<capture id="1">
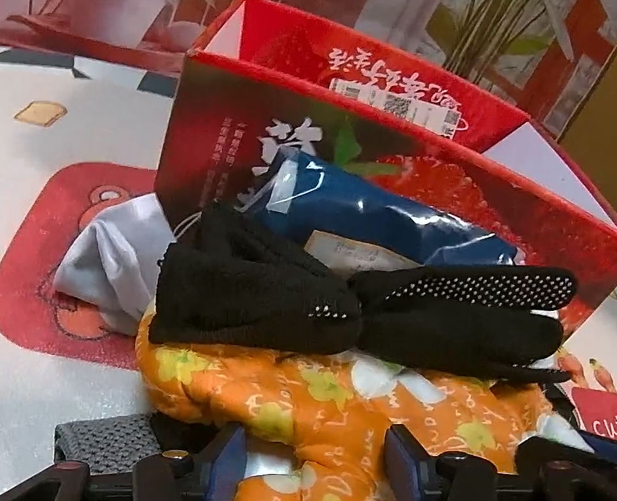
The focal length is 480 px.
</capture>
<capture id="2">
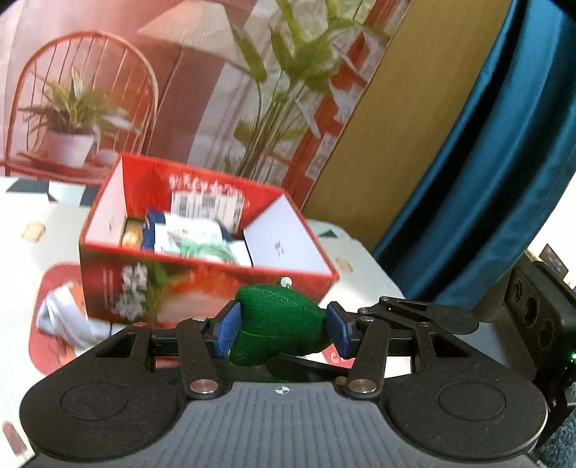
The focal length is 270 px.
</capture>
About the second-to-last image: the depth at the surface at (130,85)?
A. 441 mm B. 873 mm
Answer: A
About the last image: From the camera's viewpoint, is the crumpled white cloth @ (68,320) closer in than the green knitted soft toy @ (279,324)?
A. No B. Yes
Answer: A
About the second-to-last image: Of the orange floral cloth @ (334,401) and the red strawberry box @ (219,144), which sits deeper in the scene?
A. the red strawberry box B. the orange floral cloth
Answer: A
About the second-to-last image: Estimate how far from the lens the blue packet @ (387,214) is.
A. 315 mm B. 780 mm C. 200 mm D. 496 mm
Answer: C
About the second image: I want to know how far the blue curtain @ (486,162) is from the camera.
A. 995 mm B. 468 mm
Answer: B
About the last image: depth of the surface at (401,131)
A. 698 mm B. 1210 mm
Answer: A
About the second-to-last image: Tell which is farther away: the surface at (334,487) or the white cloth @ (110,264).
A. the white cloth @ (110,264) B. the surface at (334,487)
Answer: A
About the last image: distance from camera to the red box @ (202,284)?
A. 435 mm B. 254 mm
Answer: B
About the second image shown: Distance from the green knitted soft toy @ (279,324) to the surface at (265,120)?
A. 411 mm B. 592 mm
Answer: B
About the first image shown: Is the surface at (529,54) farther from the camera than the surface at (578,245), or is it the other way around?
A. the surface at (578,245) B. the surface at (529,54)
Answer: B
